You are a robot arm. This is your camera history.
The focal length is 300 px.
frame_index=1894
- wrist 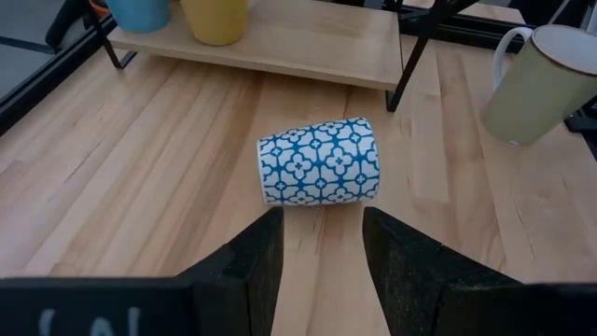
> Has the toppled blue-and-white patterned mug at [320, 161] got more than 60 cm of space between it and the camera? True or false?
False
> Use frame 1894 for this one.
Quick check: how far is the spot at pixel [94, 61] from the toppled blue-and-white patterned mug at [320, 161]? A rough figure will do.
40 cm
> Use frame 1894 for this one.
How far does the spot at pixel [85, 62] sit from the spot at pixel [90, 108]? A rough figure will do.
11 cm
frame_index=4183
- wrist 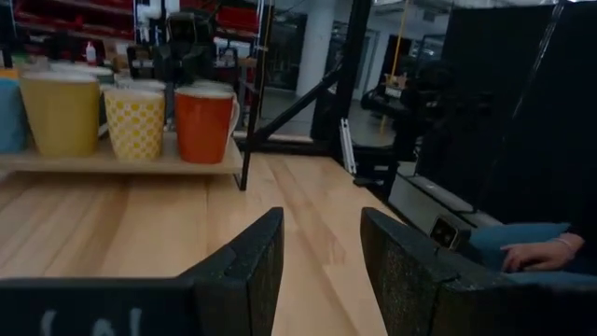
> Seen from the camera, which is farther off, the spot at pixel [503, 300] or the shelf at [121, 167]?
The shelf at [121, 167]
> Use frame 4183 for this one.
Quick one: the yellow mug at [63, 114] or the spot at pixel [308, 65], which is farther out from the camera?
The spot at pixel [308, 65]
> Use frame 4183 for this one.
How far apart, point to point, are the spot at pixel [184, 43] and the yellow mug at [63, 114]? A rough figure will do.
22 cm
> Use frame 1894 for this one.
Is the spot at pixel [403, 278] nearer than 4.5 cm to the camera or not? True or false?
False
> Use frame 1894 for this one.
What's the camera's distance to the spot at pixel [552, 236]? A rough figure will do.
32 cm
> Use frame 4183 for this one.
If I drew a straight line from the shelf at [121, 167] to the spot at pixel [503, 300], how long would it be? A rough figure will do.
53 cm
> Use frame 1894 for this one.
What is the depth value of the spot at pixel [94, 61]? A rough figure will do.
45 cm
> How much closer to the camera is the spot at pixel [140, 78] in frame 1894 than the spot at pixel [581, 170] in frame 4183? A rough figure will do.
150 cm
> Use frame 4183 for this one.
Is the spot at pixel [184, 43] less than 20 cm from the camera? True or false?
False
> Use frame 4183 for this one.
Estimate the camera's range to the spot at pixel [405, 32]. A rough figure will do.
419 cm
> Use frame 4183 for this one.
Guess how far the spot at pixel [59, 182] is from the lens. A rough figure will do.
47 cm
